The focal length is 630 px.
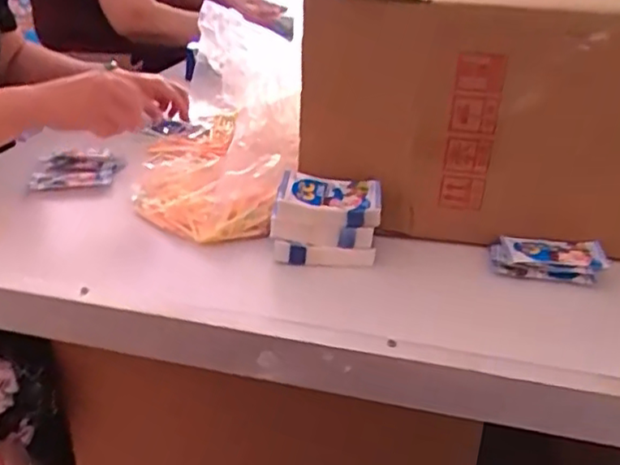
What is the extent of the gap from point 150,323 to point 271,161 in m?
0.217

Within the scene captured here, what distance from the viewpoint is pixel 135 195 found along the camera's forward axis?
74.7 centimetres

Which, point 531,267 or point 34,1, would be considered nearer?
point 531,267

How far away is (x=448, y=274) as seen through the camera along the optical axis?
2.139ft

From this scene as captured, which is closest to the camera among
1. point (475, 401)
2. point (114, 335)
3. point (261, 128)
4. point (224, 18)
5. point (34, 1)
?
point (475, 401)

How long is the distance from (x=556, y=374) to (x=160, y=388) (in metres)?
0.381

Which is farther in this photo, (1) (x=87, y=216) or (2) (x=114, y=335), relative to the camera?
(1) (x=87, y=216)

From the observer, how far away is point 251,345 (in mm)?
556

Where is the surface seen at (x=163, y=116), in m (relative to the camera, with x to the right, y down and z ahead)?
(-0.237, -0.187, 1.018)

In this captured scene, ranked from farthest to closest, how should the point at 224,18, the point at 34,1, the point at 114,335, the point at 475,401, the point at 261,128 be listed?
the point at 34,1, the point at 224,18, the point at 261,128, the point at 114,335, the point at 475,401

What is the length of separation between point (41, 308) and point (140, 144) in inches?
14.61

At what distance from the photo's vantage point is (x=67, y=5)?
1.395 metres

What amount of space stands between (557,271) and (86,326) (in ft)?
1.506

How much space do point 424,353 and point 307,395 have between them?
116mm

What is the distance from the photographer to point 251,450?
0.640 m

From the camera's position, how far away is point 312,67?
0.792m

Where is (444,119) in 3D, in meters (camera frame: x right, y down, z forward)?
(0.140, -0.118, 0.657)

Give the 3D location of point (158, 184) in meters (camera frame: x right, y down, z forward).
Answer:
(-0.183, -0.057, 0.762)

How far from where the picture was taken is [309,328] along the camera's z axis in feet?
1.832

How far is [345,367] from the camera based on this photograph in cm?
54.0

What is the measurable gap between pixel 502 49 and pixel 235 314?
1.139ft

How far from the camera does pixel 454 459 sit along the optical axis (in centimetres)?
57.5

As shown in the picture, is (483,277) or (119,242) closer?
(483,277)
